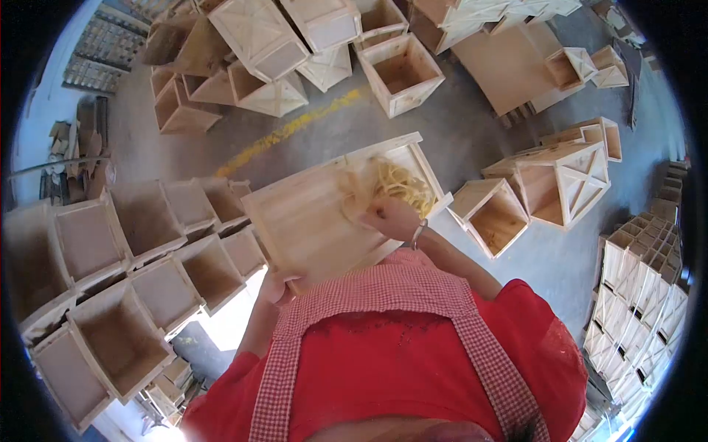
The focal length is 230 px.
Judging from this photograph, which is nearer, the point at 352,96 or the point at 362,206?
the point at 362,206

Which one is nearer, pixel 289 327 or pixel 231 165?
pixel 289 327

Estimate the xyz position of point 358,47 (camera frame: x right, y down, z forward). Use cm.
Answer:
(3.9, -76.8, 75.9)

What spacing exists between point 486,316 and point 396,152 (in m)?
0.417

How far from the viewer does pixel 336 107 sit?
3.832 ft

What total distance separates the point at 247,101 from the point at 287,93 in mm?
203

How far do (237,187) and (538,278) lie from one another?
6.749 feet

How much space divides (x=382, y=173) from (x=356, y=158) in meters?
0.064

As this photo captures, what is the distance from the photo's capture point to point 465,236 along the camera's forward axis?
48.97 inches

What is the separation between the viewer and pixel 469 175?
45.43 inches

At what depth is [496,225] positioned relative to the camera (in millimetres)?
920

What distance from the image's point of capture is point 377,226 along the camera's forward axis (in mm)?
447

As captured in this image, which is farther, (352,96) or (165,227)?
(352,96)

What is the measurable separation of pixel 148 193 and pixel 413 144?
80.6cm

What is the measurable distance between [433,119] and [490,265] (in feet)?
3.302

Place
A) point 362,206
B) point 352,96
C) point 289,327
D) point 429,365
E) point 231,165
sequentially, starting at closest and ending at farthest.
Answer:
point 429,365
point 289,327
point 362,206
point 352,96
point 231,165

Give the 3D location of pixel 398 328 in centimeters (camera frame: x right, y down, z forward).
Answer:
(4.8, 10.3, 20.5)

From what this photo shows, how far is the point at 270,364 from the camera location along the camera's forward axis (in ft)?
0.592

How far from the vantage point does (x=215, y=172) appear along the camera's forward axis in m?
1.325

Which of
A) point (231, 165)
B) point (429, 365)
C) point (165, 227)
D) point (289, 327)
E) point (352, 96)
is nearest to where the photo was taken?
point (429, 365)

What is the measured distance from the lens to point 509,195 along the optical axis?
0.778 metres

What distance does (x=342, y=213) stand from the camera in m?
0.456

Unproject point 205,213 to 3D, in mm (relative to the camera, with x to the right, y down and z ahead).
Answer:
(-564, -46, 757)
